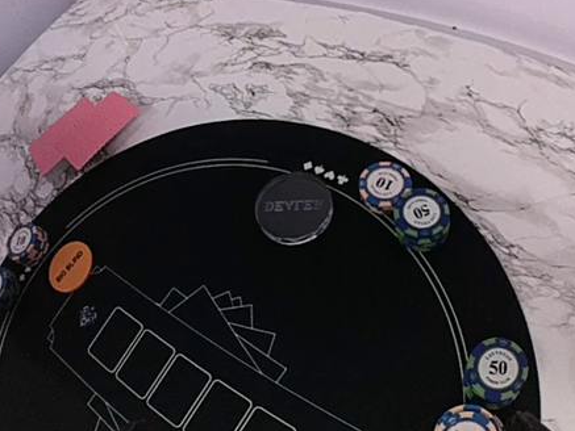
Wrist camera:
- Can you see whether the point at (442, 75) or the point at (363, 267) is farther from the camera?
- the point at (442, 75)
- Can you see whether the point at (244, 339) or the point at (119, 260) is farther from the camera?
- the point at (119, 260)
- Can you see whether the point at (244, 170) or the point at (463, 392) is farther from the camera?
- the point at (244, 170)
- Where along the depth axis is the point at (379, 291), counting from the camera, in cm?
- 30.7cm
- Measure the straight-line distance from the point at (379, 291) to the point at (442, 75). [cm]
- 22.4cm
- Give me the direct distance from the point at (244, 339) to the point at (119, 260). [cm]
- 13.5cm
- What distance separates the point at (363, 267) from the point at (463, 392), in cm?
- 11.2cm
